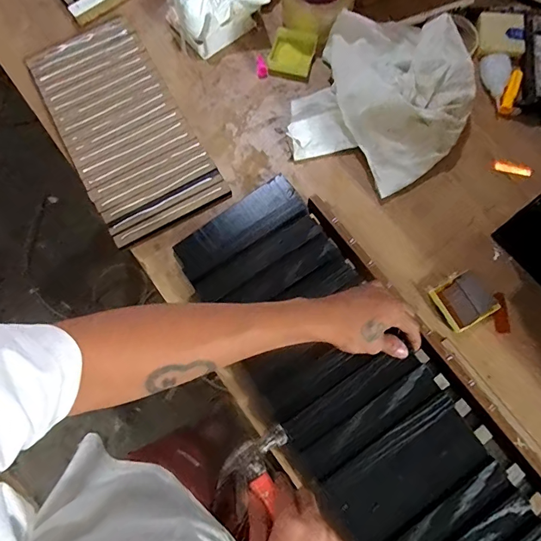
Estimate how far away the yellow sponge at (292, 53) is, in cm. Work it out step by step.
Edges: (297, 30), (286, 77)
Physical span ≈ 7.6 cm
Span in pixels = √((297 - 286)² + (77 - 30)²) = 48 px
Focal length ≈ 410 px
Depth = focal length · physical span / span in pixels = 410 · 7.6 / 48 = 64.9 cm
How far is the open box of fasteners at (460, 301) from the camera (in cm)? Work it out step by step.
Edges: (441, 315), (485, 286)
Physical span ≈ 6.8 cm
Span in pixels = √((485 - 441)² + (315 - 286)²) = 53 px
Depth = focal length · physical span / span in pixels = 410 · 6.8 / 53 = 52.6 cm
